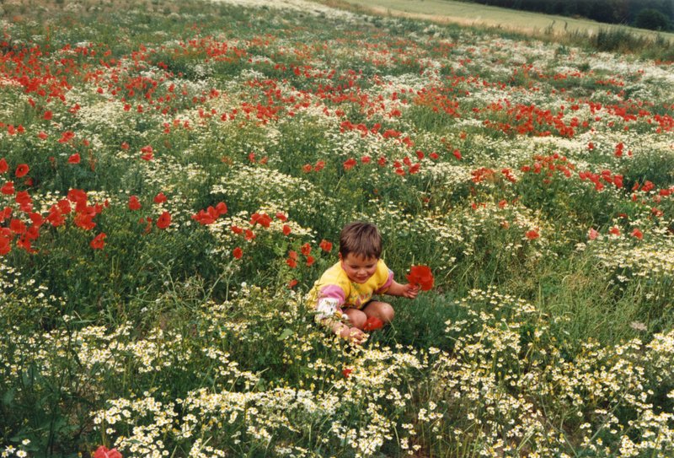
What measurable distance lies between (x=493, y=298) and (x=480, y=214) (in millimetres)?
1269

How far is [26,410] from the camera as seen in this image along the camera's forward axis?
232 cm

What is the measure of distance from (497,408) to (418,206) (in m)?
3.21

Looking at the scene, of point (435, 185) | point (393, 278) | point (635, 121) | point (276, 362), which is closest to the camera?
point (276, 362)

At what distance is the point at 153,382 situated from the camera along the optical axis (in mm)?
2775

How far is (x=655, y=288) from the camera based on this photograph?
14.4ft

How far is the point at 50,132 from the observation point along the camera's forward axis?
6621 mm

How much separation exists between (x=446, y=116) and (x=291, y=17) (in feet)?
64.1

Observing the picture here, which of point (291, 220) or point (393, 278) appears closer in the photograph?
point (393, 278)

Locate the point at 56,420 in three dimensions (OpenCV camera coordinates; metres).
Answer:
(-1.16, 0.79, 2.24)

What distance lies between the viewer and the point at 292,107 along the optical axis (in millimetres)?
9094

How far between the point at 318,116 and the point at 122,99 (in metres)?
3.21

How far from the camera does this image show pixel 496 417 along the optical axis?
3066 millimetres

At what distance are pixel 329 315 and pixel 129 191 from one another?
2.41 meters

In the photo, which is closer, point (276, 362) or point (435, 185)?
point (276, 362)

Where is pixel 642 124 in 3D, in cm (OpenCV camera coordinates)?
(621, -212, 1099)

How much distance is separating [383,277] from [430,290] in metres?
0.64

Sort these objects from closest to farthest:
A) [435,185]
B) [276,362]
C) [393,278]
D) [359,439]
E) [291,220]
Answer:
[359,439] < [276,362] < [393,278] < [291,220] < [435,185]

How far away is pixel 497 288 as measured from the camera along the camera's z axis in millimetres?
4609

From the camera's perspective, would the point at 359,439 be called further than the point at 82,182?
No

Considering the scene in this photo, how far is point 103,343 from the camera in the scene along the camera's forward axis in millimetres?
3178

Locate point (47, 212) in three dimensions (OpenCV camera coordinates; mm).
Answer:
(-2252, -125, 4207)

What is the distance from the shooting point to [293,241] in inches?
177
